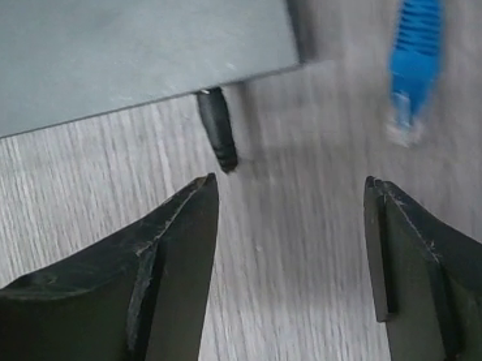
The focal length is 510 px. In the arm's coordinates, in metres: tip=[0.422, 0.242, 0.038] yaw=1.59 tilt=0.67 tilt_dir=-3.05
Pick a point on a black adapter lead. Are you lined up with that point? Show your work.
Black adapter lead: at (219, 129)
Going straight down, the gripper lands at: (297, 172)
Gap right in the picture ≈ -0.022 m
Gap up in the picture ≈ 0.018 m
Picture right, in the arm's axes = (cos(yaw), sin(yaw)) = (cos(1.59), sin(1.59)) = (-0.019, 1.000)
Picture up, in the arm's axes = (-sin(yaw), cos(yaw)) = (-1.000, -0.019)
Move = gap right · picture right + gap up · picture up = -0.022 · (-0.019, 1.000) + 0.018 · (-1.000, -0.019) = (-0.018, -0.022) m
Goal = tip + move = (0.422, 0.242) + (-0.018, -0.022) = (0.404, 0.220) m
Length of the move = √((-0.018)² + (-0.022)²) = 0.028 m
Lined up (within 0.02 m)? 0.028 ≥ 0.02, so no
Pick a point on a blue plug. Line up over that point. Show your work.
Blue plug: at (414, 67)
Going straight down, the gripper lands at: (297, 172)
Gap right in the picture ≈ 0.034 m
Gap up in the picture ≈ 0.036 m
Picture right, in the arm's axes = (cos(yaw), sin(yaw)) = (cos(1.59), sin(1.59)) = (-0.019, 1.000)
Picture up, in the arm's axes = (-sin(yaw), cos(yaw)) = (-1.000, -0.019)
Move = gap right · picture right + gap up · picture up = 0.034 · (-0.019, 1.000) + 0.036 · (-1.000, -0.019) = (-0.037, 0.033) m
Goal = tip + move = (0.422, 0.242) + (-0.037, 0.033) = (0.385, 0.275) m
Length of the move = √((-0.037)² + 0.033²) = 0.050 m
Lined up already (within 0.02 m)? 0.050 ≥ 0.02, so no
